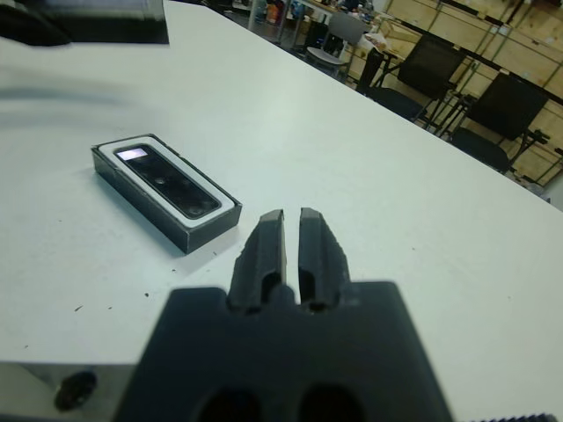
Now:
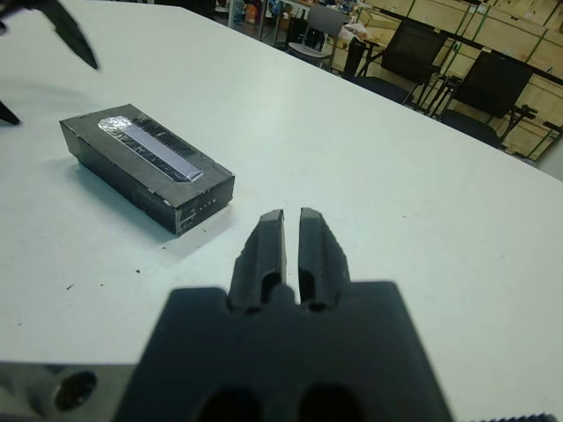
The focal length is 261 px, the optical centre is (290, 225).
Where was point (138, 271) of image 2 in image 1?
[147, 294]
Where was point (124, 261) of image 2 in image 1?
[135, 280]
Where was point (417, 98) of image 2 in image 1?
[430, 114]
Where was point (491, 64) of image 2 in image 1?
[507, 86]
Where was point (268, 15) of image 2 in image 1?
[289, 17]
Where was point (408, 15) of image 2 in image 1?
[429, 30]
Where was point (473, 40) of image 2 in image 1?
[492, 60]
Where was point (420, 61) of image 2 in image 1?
[437, 77]
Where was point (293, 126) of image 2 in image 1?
[305, 145]
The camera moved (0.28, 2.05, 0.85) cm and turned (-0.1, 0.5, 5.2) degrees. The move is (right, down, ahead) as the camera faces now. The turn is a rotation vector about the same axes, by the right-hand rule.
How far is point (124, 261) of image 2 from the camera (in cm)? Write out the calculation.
In image 1: (135, 280)
Lens distortion: small
Without the rotation = (135, 280) rotated by (0.1, -0.5, -5.2) degrees = (138, 294)
Parallax in y = 294 - 261 = 33 px
Pixels from centre = 294 - 225 = 69 px
Depth = (focal length * move down - pixels from centre * move ahead) / parallax = (261 * 2.05 - 69 * 0.85) / 33 = (535.05 - 58.65) / 33 = 476.4 / 33 = 14.4 cm
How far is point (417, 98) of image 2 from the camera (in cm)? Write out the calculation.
In image 1: (430, 114)
Lens distortion: small
Without the rotation = (430, 114) rotated by (0.1, -0.5, -5.2) degrees = (417, 102)
Parallax in y = 102 - 98 = 4 px, too small to triangulate
Depth by eye: about 234.8 cm
